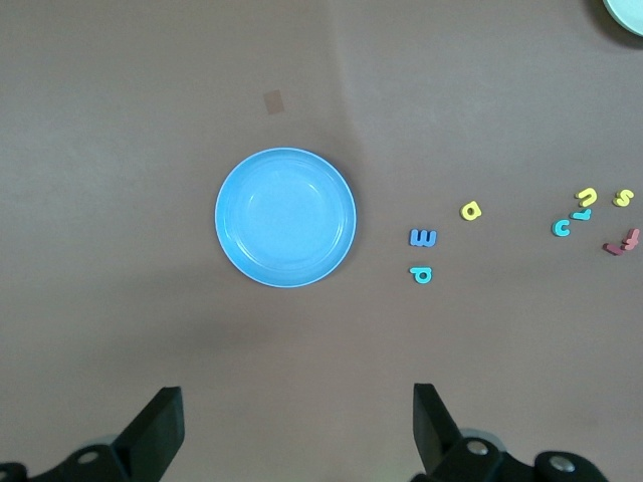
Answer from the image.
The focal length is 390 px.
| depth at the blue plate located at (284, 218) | 566 mm |
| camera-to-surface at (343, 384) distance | 617 mm |
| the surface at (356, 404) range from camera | 623 mm |
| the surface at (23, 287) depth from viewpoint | 585 mm |
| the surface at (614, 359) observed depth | 614 mm |
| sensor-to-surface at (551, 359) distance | 613 mm |
